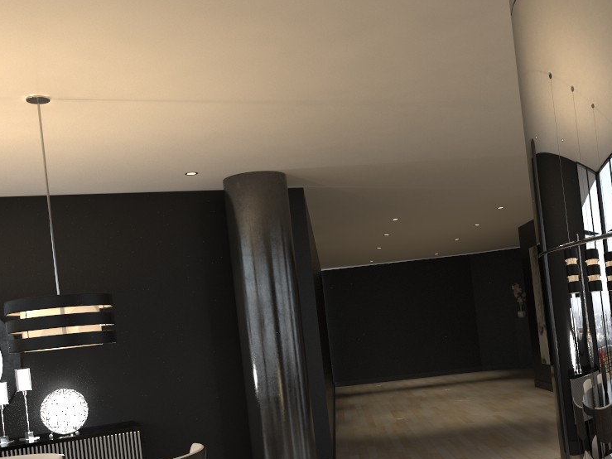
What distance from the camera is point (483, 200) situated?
30.0 ft

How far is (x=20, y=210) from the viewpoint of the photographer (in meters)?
6.18

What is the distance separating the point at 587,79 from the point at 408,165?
17.0ft

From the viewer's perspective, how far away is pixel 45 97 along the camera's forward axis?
398 centimetres

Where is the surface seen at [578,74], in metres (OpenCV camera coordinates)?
(0.54, -0.31, 1.49)

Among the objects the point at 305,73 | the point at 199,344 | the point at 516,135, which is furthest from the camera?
the point at 199,344

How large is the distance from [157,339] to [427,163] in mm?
2853

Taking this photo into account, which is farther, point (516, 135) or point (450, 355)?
point (450, 355)

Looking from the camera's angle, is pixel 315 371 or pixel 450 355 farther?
pixel 450 355

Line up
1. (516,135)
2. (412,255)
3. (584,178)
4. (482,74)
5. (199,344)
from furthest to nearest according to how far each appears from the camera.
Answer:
(412,255)
(199,344)
(516,135)
(482,74)
(584,178)

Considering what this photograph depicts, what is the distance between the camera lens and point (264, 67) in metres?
3.90

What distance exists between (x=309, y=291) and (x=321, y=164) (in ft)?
4.36

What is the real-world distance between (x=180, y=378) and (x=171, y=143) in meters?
2.27

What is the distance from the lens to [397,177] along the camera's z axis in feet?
23.4

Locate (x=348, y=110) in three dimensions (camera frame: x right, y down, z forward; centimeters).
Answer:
(27, -75, 479)

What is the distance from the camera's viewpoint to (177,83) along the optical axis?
3.99m

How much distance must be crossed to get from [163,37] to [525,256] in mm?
9811

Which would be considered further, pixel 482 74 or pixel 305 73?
pixel 482 74

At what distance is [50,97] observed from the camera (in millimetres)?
4011

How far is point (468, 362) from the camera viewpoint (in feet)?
54.4

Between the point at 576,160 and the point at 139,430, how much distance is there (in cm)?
482

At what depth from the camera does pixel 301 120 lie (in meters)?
4.90

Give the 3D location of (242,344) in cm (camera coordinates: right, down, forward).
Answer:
(-54, 98, 618)
